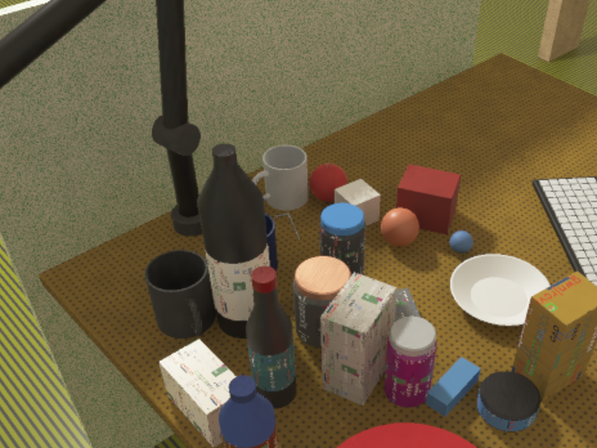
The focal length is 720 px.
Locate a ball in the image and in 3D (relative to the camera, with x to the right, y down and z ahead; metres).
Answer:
(399, 227), at (0.172, 0.006, 1.206)

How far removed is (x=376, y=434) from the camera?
0.930m

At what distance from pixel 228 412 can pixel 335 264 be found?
0.310m

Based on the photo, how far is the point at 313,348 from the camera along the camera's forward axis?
1.078m

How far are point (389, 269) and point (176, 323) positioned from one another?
0.363 metres

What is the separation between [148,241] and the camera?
1285 mm

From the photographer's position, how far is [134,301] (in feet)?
3.841

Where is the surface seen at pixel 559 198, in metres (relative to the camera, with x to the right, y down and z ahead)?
(0.490, -0.048, 1.313)

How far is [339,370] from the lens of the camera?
3.179 feet

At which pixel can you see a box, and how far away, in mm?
(561, 334), 889 mm

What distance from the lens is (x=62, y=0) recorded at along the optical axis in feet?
3.078

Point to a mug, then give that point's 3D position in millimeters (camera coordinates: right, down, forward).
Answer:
(185, 303), at (-162, 117, 1059)

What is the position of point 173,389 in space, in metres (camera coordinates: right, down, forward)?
(-0.169, 0.226, 0.980)

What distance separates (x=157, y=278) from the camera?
1117 mm

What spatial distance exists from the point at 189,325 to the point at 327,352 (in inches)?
9.46

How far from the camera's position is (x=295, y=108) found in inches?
61.77
